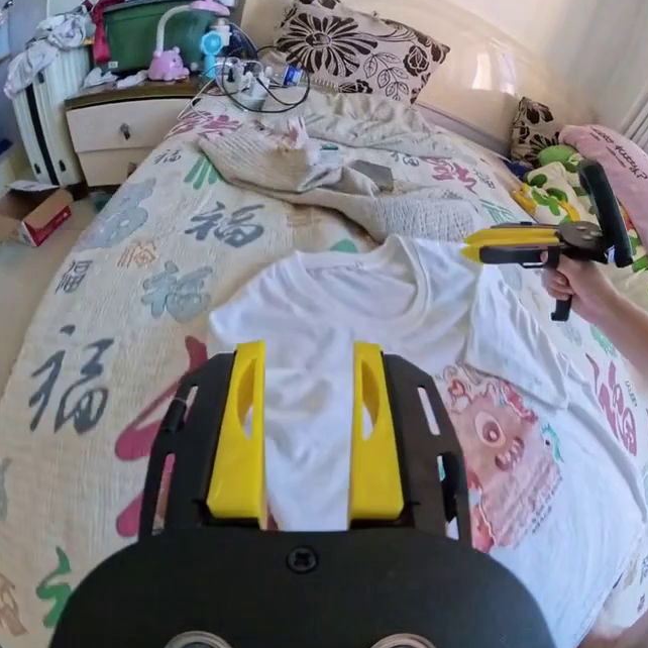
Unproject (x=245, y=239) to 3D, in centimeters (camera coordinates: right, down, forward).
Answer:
(-9.9, -10.8, 34.4)

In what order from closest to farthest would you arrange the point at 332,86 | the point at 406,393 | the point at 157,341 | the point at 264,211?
the point at 406,393 → the point at 157,341 → the point at 264,211 → the point at 332,86

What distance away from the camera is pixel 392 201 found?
1.239 feet

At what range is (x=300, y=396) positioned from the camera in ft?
0.799

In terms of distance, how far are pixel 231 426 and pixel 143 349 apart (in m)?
0.218

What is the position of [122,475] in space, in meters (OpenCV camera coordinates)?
(-0.164, 0.123, 0.174)

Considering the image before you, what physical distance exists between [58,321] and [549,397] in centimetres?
62.8

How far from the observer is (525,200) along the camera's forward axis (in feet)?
2.300

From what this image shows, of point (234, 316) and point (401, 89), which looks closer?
point (234, 316)

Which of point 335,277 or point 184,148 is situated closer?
point 335,277

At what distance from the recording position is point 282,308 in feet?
0.935

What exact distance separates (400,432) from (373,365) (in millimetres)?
30

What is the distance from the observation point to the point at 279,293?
11.41 inches

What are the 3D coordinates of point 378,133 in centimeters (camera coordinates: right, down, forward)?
(14.3, -49.2, 63.3)

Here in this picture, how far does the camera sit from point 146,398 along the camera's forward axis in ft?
0.705

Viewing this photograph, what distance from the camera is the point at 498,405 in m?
0.290

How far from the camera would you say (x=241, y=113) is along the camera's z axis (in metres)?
0.597

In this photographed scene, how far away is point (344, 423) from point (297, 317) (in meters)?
0.113

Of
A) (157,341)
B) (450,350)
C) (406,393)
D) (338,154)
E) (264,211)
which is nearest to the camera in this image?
(406,393)

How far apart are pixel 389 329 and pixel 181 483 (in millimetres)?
279

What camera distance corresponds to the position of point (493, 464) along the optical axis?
0.248 m

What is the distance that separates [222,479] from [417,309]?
324 millimetres
